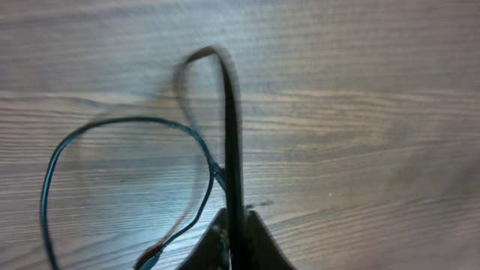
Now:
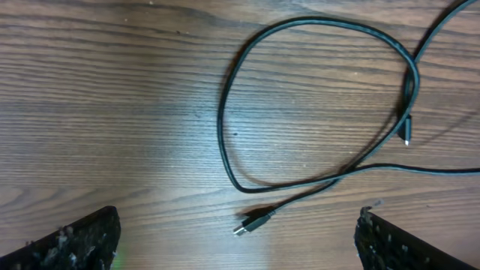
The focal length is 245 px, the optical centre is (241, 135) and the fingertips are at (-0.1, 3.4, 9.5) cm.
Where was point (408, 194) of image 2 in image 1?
[279, 222]
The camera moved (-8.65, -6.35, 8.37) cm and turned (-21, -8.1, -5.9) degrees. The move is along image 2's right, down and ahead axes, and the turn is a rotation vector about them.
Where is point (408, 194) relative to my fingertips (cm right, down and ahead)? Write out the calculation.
Match in image 1: (279, 222)
Lens distortion: small
Without the rotation = (279, 222) rotated by (21, 8.1, 5.9) degrees = (308, 135)
Disparity in x = 308 − 408 = -100 px
Pixels from centre = 308 − 241 = 67 px
Depth = (focal length × move right − pixels from centre × move ahead) ÷ disparity = (245 × (-8.65) − 67 × 8.37) ÷ (-100) = (-2119.25 − 560.79) ÷ (-100) = -2680.04 ÷ (-100) = 26.8 cm
Right of the camera ≈ 18.6 cm
Down from the camera ≈ 6.6 cm
Offset = (right, down, depth) − fingertips = (18.6, 6.6, 26.8) − (-0.1, 3.4, 9.5) = (18.7, 3.2, 17.3) cm
Between the fingers? no
